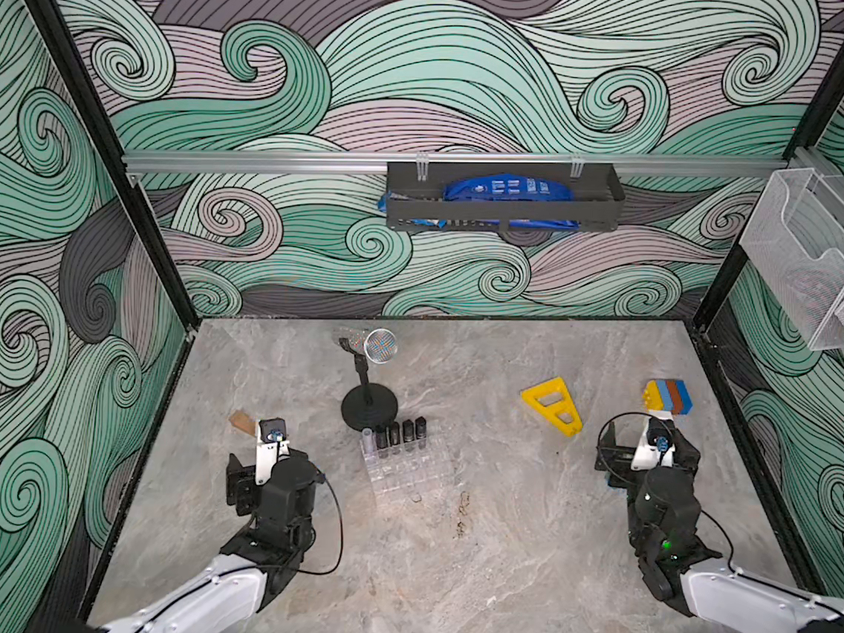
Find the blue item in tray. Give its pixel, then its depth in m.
(494, 188), 0.945 m
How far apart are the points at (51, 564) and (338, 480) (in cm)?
44.5
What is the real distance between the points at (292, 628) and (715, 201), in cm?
107.6
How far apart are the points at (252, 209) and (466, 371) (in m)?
0.543
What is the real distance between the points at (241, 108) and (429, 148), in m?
0.326
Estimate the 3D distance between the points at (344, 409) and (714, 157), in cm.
83.0
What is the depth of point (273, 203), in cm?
105.7
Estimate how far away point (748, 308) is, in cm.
112.3
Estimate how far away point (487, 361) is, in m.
1.169
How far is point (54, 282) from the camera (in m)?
0.824
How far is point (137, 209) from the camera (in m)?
1.023
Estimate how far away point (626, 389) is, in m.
1.118
